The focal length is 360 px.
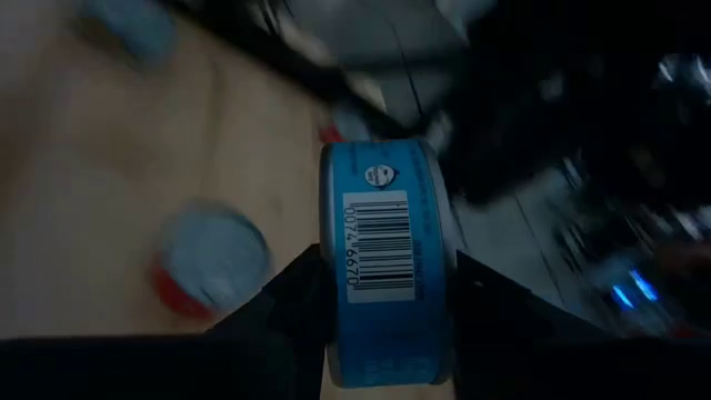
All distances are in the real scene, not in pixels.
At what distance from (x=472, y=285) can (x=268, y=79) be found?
1.634 feet

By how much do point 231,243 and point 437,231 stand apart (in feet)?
0.754

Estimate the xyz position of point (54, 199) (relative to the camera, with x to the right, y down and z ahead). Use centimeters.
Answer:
(-21.0, -0.3, 24.7)

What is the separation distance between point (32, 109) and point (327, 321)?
31.5 centimetres

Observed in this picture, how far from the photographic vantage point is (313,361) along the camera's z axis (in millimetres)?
76

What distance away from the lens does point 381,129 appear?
0.647m

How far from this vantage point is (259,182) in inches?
15.37

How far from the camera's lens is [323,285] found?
84 millimetres

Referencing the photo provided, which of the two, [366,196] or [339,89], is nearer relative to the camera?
[366,196]

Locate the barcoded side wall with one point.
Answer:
(383,238)

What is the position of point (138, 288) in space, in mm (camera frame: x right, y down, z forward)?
(-156, 60, 253)

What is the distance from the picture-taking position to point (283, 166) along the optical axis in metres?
0.433

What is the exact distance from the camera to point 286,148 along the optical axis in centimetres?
45.6

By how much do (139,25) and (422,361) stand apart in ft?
1.337

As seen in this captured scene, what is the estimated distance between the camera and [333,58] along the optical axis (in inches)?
26.27

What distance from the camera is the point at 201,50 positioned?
445 millimetres

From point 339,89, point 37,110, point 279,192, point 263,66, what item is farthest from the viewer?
point 339,89

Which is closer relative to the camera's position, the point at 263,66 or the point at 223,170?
the point at 223,170
